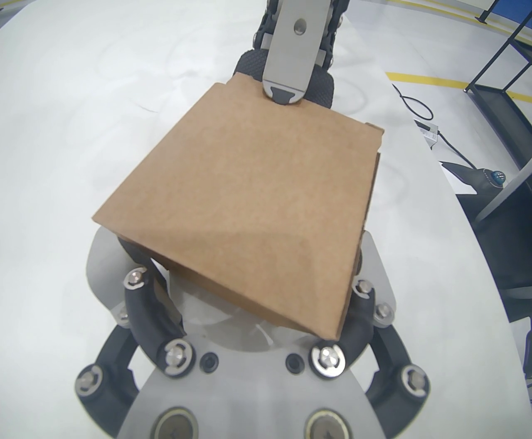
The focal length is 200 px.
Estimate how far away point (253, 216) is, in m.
0.080
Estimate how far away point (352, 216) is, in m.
0.083
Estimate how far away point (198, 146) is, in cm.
9.3
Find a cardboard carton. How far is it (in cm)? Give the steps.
Location: (249, 199)
Opposite edges: (147, 155), (360, 238)
Apparent size = √((360 − 147)² + (238 − 155)²) = 229 px
True size ≈ 9.9 cm
Depth = focal length × true size / apparent size = 200 × 9.9 / 229 = 8.6 cm
